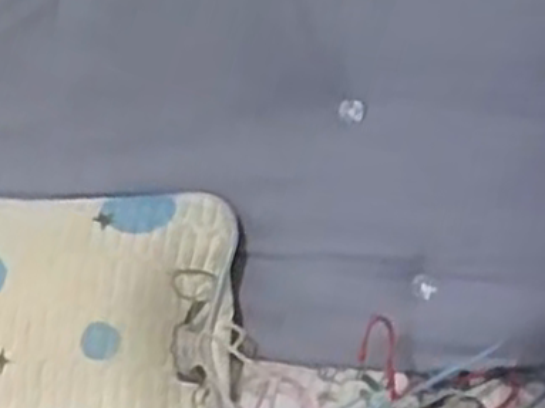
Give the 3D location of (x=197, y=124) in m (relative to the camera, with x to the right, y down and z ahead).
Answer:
(-0.093, -0.097, 1.321)

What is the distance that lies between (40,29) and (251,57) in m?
0.262

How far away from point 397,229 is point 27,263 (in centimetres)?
43.1

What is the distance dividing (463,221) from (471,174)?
0.054m

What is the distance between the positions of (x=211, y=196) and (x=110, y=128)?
15.0 cm

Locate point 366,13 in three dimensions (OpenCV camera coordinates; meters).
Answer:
(0.102, -0.215, 1.259)

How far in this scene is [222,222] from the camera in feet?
4.228

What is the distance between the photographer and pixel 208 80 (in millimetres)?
1299

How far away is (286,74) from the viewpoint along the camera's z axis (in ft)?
4.204

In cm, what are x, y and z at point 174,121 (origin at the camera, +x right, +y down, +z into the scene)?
(-12.0, -10.1, 131.8)

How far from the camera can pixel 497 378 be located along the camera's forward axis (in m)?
1.258

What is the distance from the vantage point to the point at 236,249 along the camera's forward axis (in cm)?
128.7

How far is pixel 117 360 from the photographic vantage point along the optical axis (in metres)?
1.186

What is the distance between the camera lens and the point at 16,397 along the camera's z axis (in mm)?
1168

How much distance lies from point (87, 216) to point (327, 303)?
0.301 m

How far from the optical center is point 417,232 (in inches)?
50.59

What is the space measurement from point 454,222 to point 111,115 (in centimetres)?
41.9

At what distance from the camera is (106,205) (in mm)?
1281
